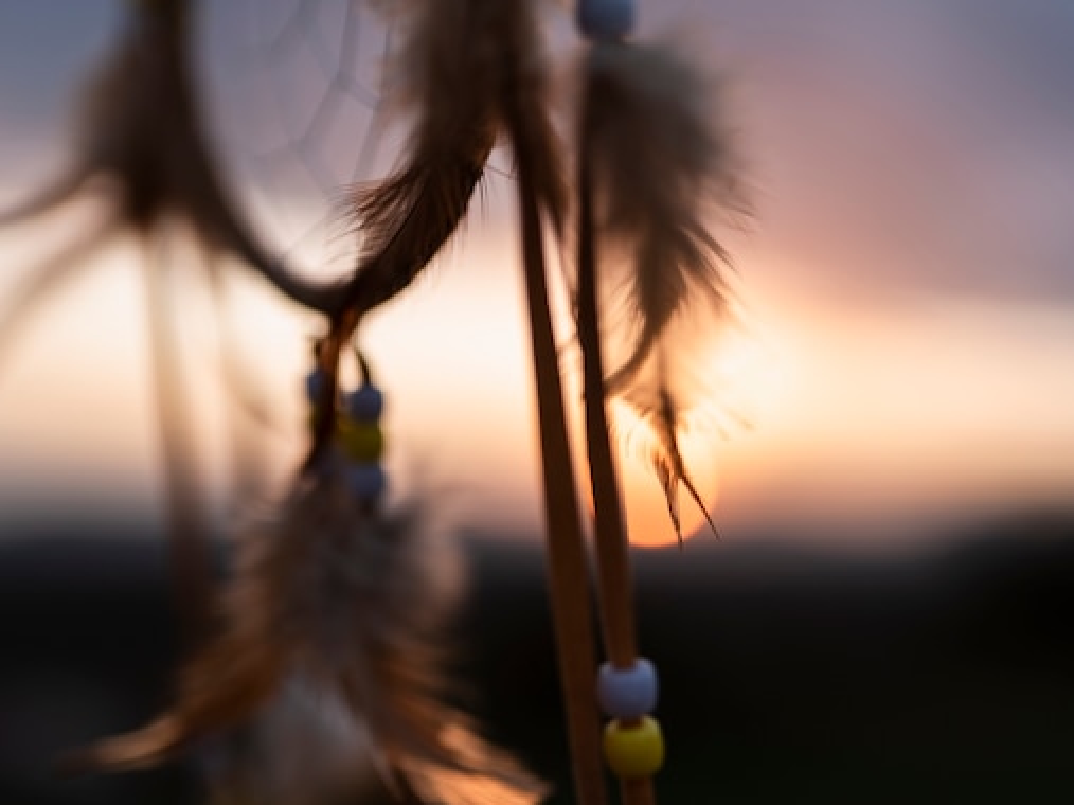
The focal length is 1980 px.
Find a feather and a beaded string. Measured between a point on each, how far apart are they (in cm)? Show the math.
Feather: pixel (657, 225), depth ~ 26.6 cm
Beaded string: pixel (352, 433), depth ~ 31.2 cm
Offset across the image ~ 5.5 cm
Depth offset = 31.2 - 26.6 = 4.6 cm
Straight-line distance = sqrt(offset across the image**2 + depth offset**2) = sqrt(5.5**2 + 4.6**2) = 7.2 cm
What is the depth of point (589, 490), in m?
0.274
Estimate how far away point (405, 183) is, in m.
0.266
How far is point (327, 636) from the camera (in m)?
0.316
